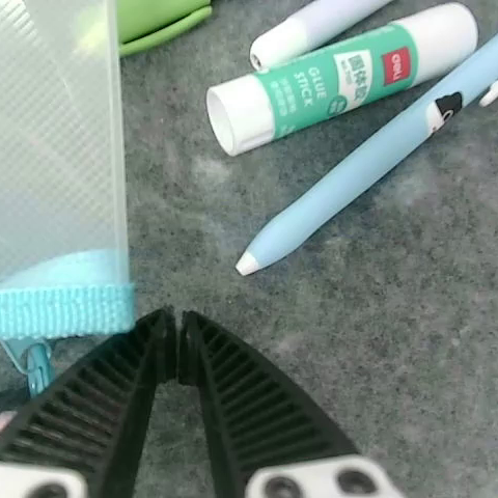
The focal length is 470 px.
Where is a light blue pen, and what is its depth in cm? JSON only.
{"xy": [410, 129], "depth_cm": 14.9}
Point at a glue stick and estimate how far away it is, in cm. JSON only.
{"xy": [263, 106], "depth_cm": 13.9}
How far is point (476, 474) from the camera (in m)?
0.148
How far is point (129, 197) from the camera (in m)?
0.138
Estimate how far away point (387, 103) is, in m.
0.153
